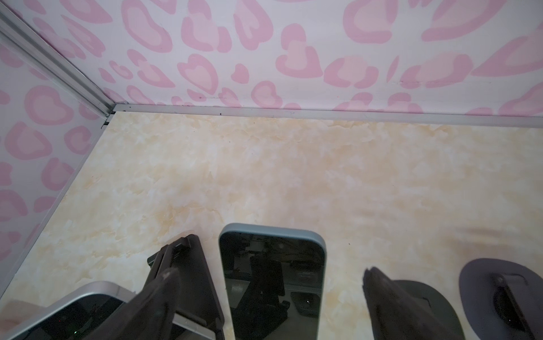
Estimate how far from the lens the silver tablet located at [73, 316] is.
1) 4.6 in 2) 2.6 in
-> 1
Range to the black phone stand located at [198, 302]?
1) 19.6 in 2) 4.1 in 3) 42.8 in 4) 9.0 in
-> 4
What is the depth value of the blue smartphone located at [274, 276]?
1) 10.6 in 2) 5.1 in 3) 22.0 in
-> 2
